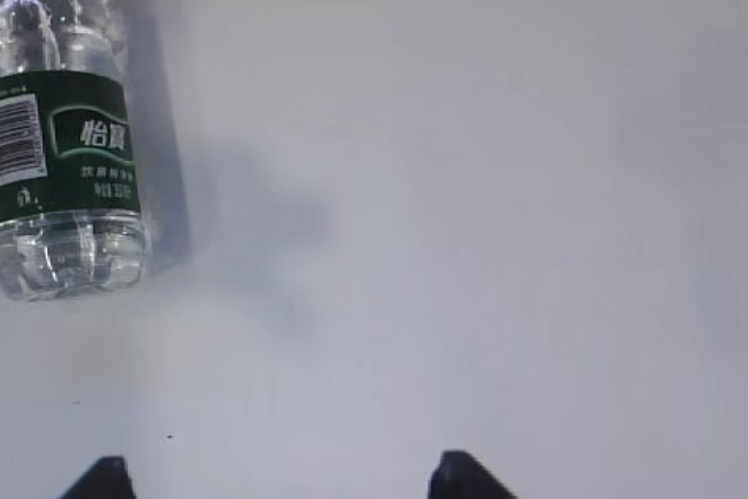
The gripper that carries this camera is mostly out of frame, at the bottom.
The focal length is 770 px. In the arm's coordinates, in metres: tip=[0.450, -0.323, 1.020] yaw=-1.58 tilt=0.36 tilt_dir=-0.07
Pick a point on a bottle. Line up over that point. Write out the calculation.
Bottle: at (41, 32)
Where the gripper would land: (257, 334)
Offset right in the picture ≈ -0.082 m
Offset up in the picture ≈ 0.120 m
Picture right, in the arm's axes = (cos(yaw), sin(yaw)) = (cos(-1.58), sin(-1.58)) = (-0.009, -1.000)
Picture up, in the arm's axes = (-sin(yaw), cos(yaw)) = (1.000, -0.009)
Move = offset right × picture right + offset up × picture up = -0.082 × (-0.009, -1.000) + 0.120 × (1.000, -0.009) = (0.121, 0.081) m
Target = tip + move = (0.450, -0.323) + (0.121, 0.081) = (0.571, -0.242) m
Length of the move = √(0.121² + 0.081²) = 0.146 m
Already lined up (within 0.02 m)? 0.146 ≥ 0.02, so no
